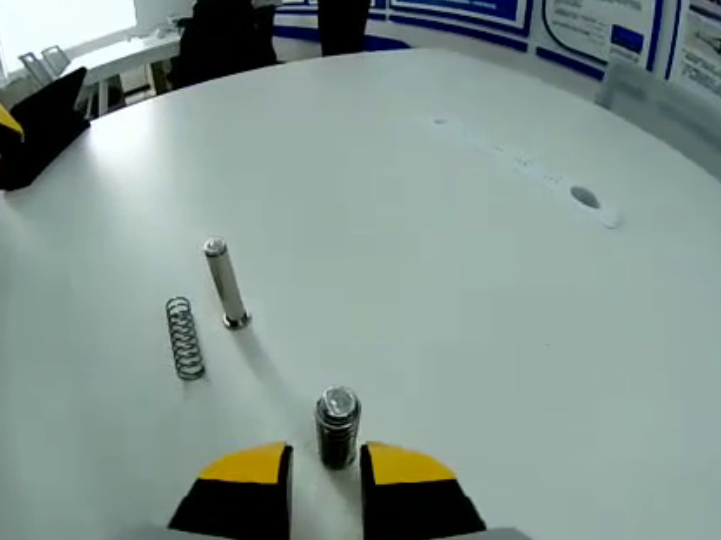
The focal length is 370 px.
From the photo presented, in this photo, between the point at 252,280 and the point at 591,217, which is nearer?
the point at 252,280

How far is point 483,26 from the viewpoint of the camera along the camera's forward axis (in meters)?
1.874

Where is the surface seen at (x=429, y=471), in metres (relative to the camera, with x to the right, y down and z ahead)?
(0.019, 0.051, 0.082)

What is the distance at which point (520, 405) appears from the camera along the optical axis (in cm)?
17.1

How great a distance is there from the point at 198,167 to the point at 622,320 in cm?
40.7

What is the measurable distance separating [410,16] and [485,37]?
67.2cm

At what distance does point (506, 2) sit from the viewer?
1.649 meters

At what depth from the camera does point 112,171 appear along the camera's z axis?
1.151 feet

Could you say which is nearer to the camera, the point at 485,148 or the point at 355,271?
the point at 355,271

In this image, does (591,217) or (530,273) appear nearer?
(530,273)

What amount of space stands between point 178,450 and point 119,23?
4.792 meters

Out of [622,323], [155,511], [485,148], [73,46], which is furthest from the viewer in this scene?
[73,46]

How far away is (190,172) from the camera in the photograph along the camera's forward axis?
0.337m

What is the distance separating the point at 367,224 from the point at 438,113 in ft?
0.982

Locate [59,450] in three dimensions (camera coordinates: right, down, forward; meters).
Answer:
(-0.157, 0.098, 0.128)

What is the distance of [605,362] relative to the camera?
0.190 m

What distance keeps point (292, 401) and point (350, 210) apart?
16.7 centimetres

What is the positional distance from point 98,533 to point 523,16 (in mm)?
2482

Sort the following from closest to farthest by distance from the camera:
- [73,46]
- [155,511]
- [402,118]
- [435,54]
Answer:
[155,511] → [402,118] → [435,54] → [73,46]

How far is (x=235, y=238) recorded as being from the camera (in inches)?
10.23

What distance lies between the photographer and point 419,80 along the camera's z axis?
2.068 ft

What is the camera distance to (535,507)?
5.13 inches

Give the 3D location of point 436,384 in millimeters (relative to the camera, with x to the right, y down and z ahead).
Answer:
(40, 59, 181)
